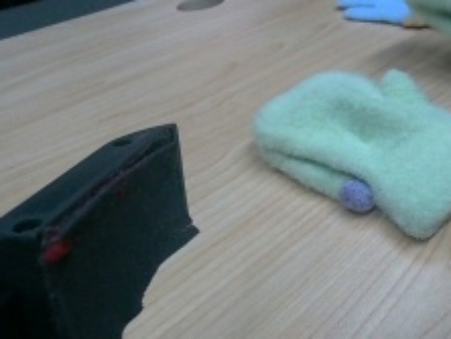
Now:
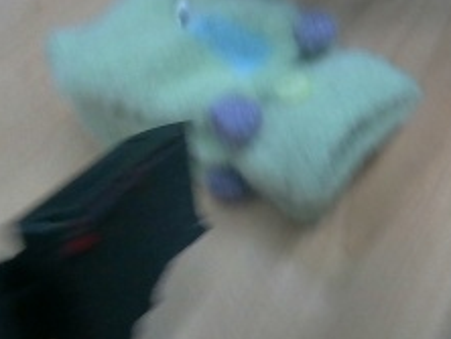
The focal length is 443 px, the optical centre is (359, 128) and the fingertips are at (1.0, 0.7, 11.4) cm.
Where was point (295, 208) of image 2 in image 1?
[413, 229]
